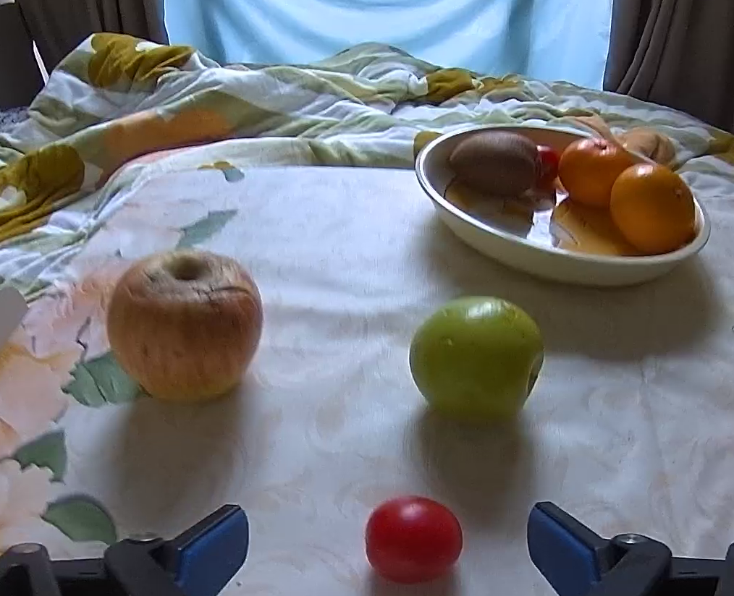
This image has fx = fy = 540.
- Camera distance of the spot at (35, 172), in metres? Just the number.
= 0.845
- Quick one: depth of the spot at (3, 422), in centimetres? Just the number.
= 23.1
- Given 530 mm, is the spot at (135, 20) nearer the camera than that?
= No.
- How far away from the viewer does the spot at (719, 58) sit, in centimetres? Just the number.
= 115.2
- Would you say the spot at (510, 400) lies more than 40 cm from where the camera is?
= No.
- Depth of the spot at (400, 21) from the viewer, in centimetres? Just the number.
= 142.9
